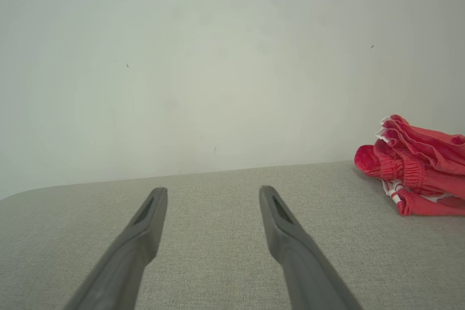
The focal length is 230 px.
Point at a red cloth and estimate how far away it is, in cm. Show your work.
Location: (441, 164)
Edges: (430, 215), (454, 135)
Size in pixels = √((454 − 430)² + (215 − 135)²) = 84 px
True size ≈ 10.1 cm
Distance = focal length × true size ÷ size in pixels = 230 × 10.1 ÷ 84 = 27.7 cm
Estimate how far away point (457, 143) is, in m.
0.266
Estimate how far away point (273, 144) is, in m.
0.620
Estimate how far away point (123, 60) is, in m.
0.580
